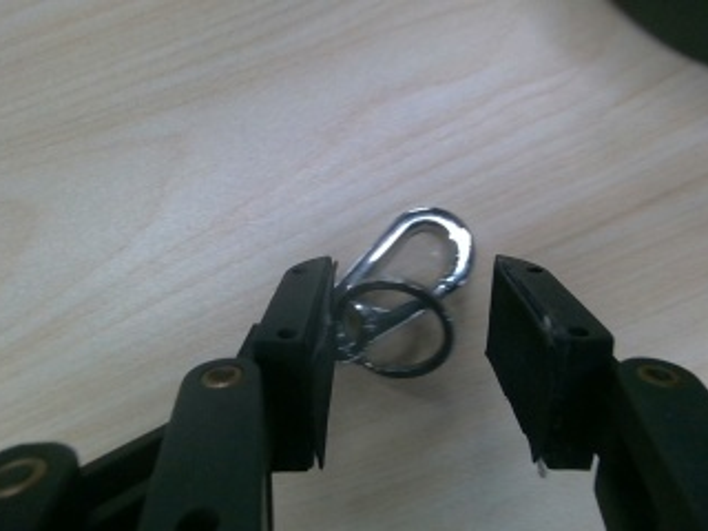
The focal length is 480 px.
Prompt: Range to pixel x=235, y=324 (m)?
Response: 0.125 m

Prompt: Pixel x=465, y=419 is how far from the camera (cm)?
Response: 12.6 cm

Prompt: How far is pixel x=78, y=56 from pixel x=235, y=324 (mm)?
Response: 79 mm

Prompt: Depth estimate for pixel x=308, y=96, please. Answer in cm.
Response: 12.3 cm

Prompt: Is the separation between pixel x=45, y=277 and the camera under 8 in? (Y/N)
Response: Y

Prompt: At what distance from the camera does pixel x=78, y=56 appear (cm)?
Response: 12.3 cm

